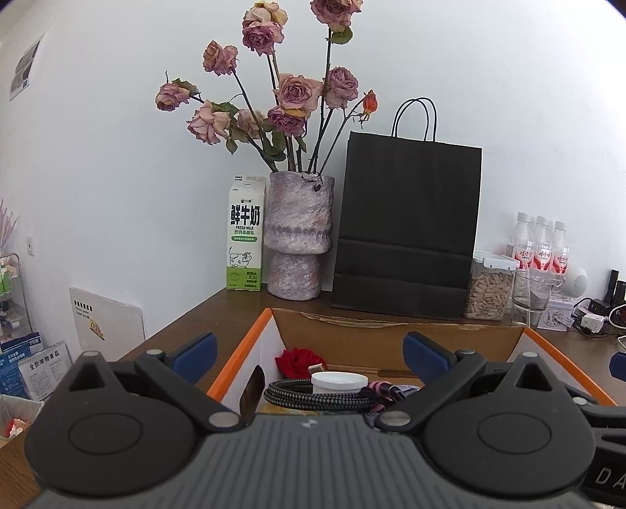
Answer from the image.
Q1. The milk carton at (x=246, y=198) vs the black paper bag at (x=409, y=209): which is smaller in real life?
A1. the milk carton

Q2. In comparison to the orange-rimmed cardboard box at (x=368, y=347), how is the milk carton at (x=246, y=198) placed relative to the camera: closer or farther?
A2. farther

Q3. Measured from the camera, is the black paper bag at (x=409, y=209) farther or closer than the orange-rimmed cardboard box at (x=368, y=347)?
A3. farther

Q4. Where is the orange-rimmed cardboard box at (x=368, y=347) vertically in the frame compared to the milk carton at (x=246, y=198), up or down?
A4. down

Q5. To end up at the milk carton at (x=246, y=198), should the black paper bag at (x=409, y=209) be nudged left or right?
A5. left

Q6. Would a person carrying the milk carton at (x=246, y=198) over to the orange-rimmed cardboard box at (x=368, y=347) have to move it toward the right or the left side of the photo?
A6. right

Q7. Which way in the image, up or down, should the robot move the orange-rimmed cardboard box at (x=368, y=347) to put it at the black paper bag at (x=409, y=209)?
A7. up

